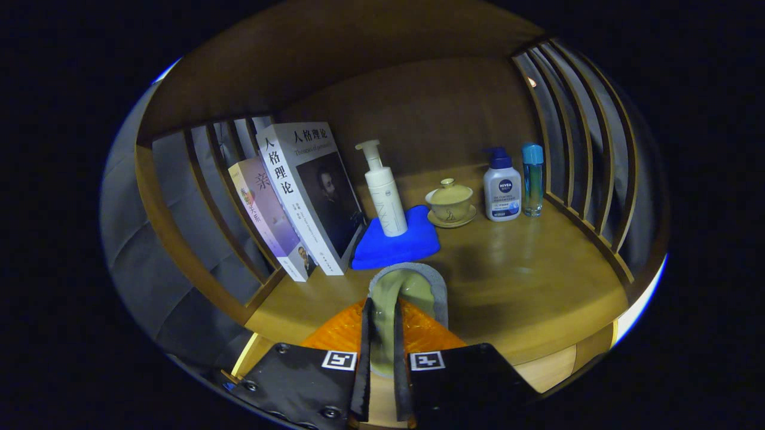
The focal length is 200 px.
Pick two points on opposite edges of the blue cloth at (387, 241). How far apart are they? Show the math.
Actual span ≈ 13.2 cm
Edges: (356, 251), (435, 227)
Span in pixels = √((435 − 356)² + (251 − 227)²) = 83 px
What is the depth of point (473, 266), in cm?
23.3
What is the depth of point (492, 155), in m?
0.26
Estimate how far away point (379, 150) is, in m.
0.36
